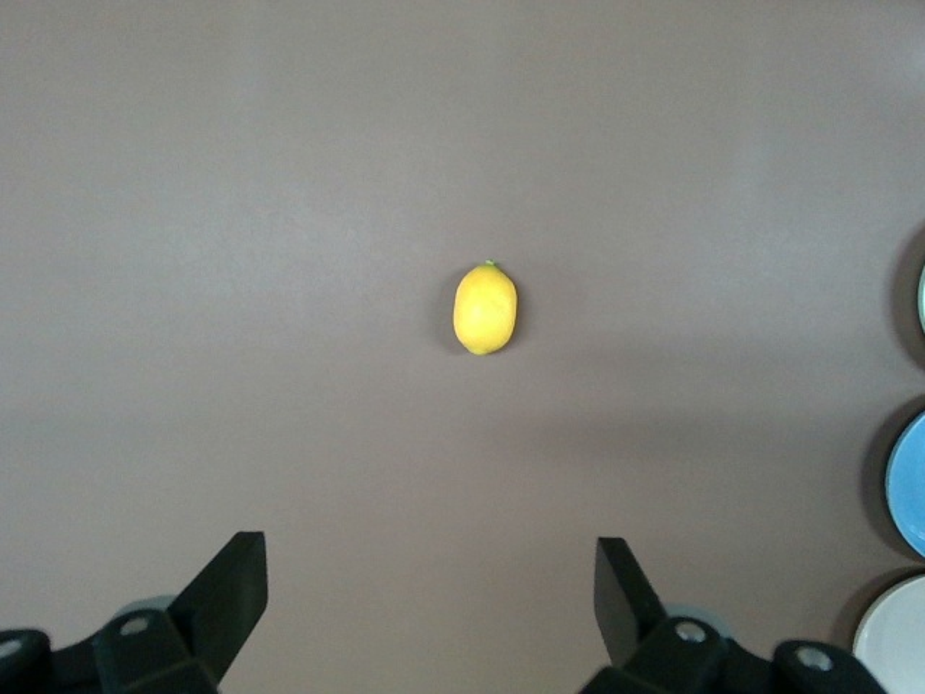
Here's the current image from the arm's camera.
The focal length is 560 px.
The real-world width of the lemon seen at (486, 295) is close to 0.059 meters.
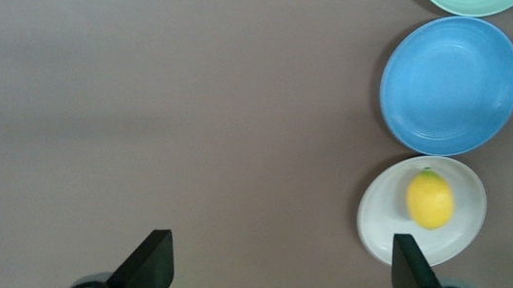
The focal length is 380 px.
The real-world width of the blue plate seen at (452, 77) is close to 0.200 meters.
